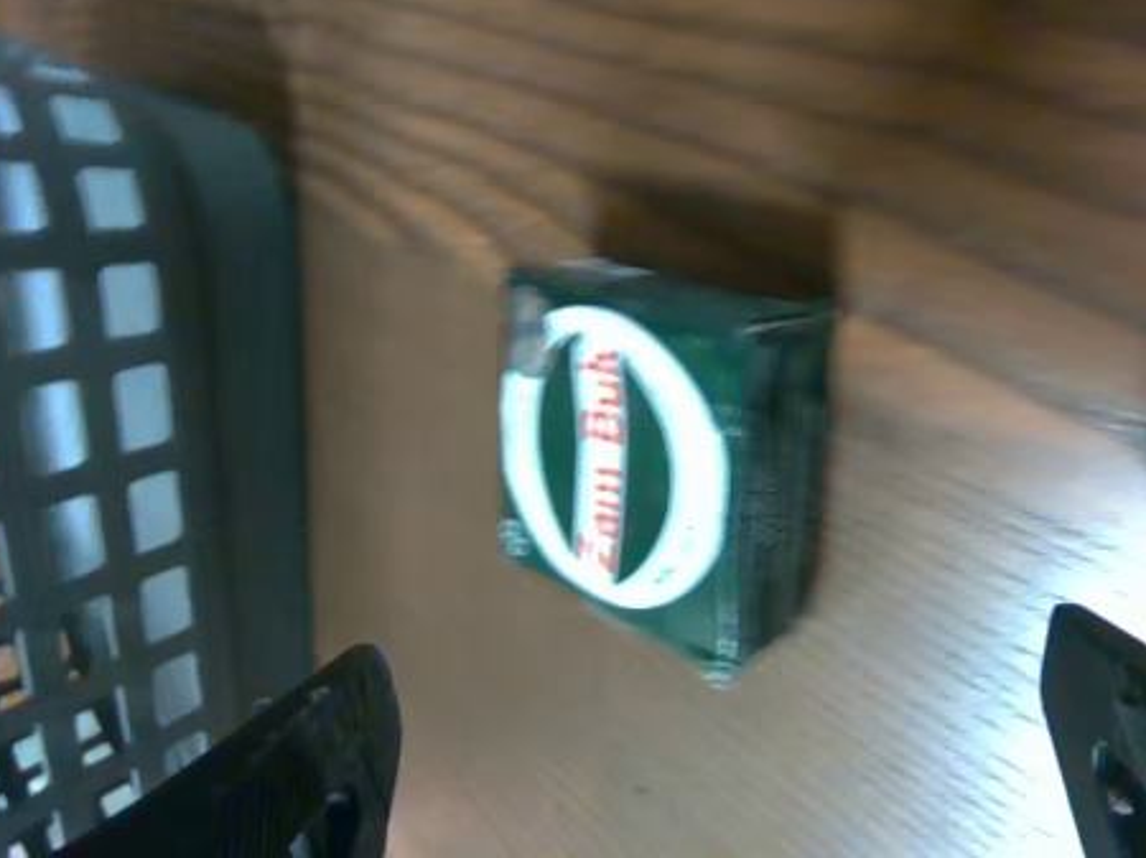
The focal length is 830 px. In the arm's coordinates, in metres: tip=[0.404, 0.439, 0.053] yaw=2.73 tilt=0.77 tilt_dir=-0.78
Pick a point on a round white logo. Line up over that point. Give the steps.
Round white logo: pixel (617, 347)
Where the gripper would land: (929, 562)
Gap right in the image: about -0.045 m
Gap up in the image: about 0.034 m
Image right, in the arm's axes = (cos(yaw), sin(yaw)) = (cos(2.73), sin(2.73)) = (-0.916, 0.400)
Image up, in the arm's axes = (-sin(yaw), cos(yaw)) = (-0.400, -0.916)
Move = gap right * image right + gap up * image up = -0.045 * (-0.916, 0.400) + 0.034 * (-0.400, -0.916) = (0.028, -0.049) m
Target = tip + move = (0.404, 0.439) + (0.028, -0.049) = (0.432, 0.390) m
Length of the move = sqrt(0.028^2 + (-0.049)^2) = 0.056 m
Lined up before moving (within 0.02 m)? 0.056 >= 0.02, so no
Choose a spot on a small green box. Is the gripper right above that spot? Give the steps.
Small green box: pixel (663, 378)
Where the gripper would land: (929, 562)
Gap right in the image: about -0.035 m
Gap up in the image: about 0.030 m
Image right, in the arm's axes = (cos(yaw), sin(yaw)) = (cos(2.73), sin(2.73)) = (-0.916, 0.400)
Image up, in the arm's axes = (-sin(yaw), cos(yaw)) = (-0.400, -0.916)
Move = gap right * image right + gap up * image up = -0.035 * (-0.916, 0.400) + 0.030 * (-0.400, -0.916) = (0.020, -0.041) m
Target = tip + move = (0.404, 0.439) + (0.020, -0.041) = (0.424, 0.398) m
Length of the move = sqrt(0.020^2 + (-0.041)^2) = 0.046 m
Lined up (within 0.02 m)? 0.046 >= 0.02, so no
